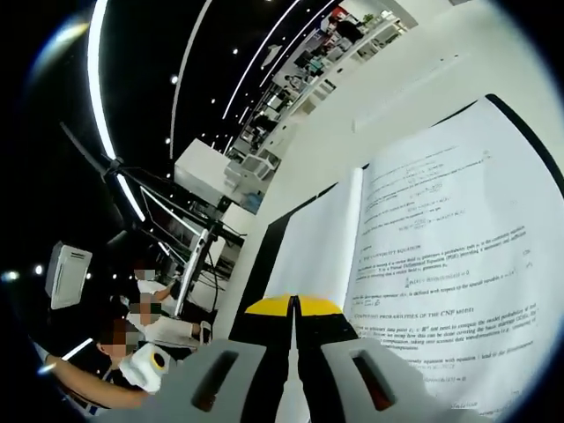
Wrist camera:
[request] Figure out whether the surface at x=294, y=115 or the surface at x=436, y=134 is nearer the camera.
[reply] surface at x=436, y=134
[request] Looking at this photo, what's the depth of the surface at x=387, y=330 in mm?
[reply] 96
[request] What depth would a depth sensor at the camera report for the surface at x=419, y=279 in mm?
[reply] 97
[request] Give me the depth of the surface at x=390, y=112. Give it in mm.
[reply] 247
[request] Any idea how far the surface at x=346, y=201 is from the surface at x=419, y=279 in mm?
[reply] 147
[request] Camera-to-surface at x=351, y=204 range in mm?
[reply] 215
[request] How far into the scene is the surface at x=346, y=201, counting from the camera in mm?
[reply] 229
